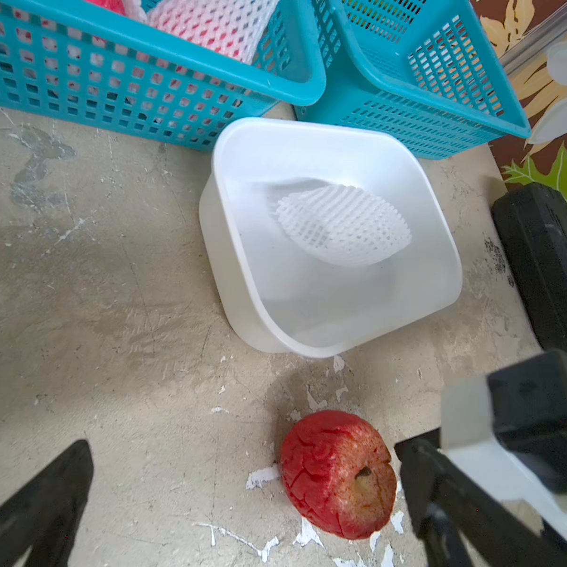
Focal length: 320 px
To grasp the red apple at (335, 457), the gripper must open about 66 millimeters.
